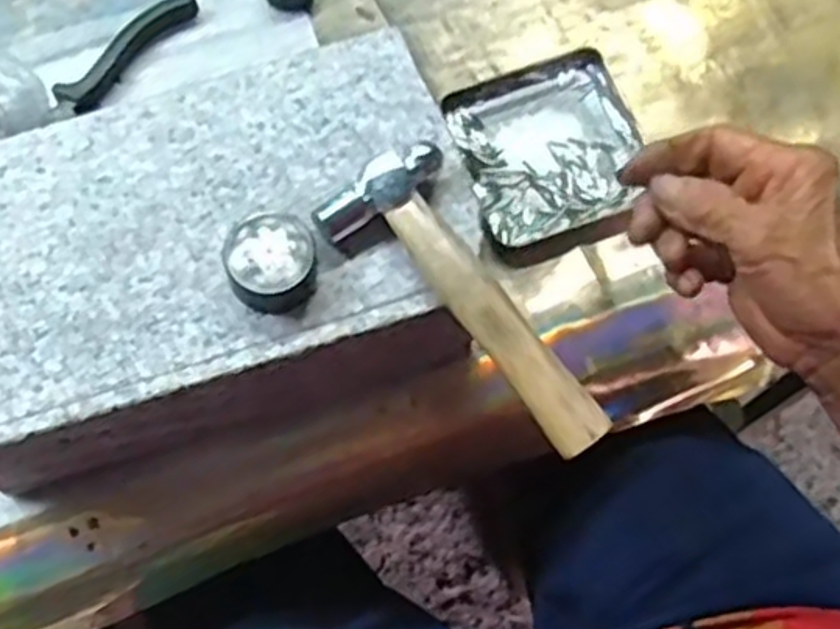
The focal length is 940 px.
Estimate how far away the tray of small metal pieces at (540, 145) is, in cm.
50.5
